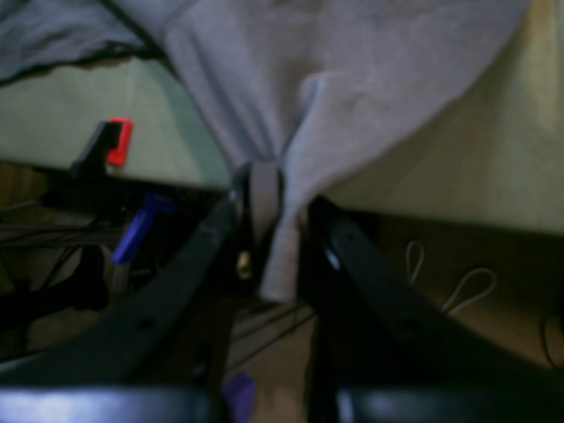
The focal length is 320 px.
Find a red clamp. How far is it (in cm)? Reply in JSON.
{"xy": [116, 154], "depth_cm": 22.2}
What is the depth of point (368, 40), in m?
0.144
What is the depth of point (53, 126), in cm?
25.9
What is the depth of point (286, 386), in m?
0.941
